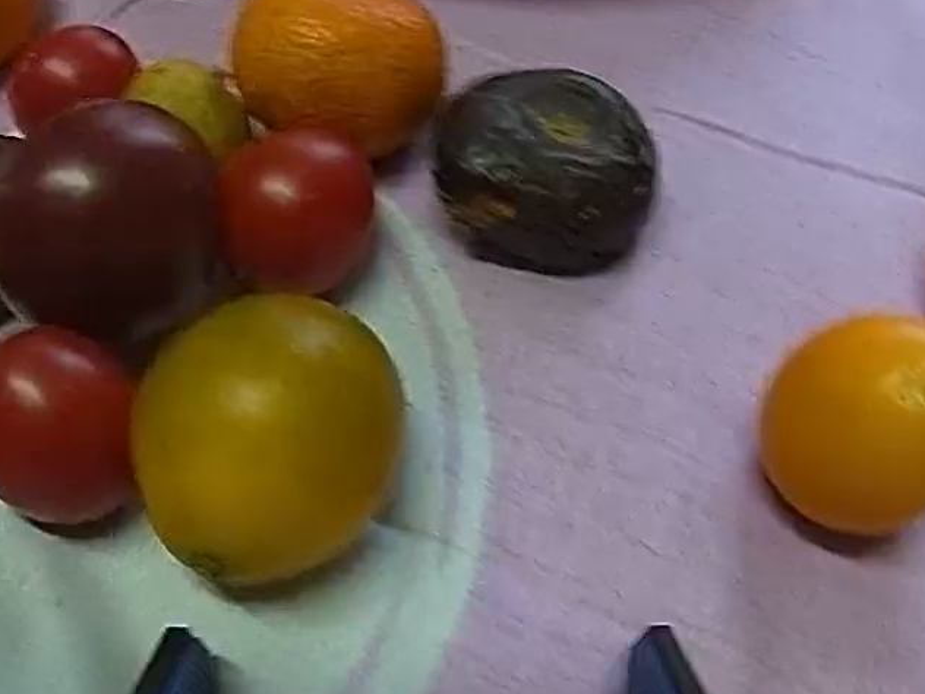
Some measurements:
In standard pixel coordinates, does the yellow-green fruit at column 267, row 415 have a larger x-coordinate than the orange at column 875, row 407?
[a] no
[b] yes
a

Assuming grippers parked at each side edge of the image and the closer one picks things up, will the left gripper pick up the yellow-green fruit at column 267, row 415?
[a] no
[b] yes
b

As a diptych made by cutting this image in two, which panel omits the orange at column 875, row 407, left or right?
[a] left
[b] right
a

